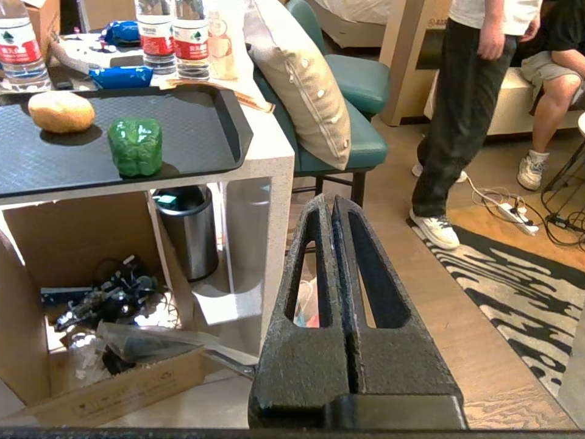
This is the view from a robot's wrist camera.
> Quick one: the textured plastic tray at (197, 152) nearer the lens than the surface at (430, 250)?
Yes.
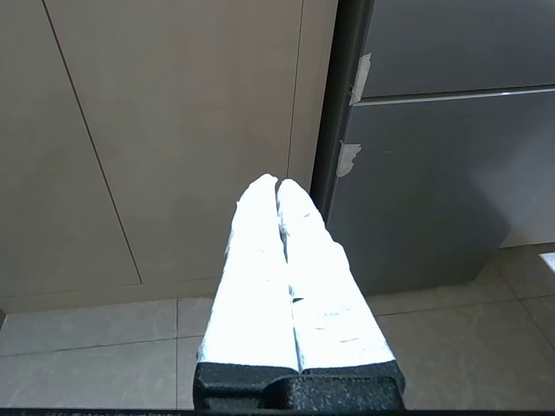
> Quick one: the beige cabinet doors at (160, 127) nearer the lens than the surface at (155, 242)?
Yes.
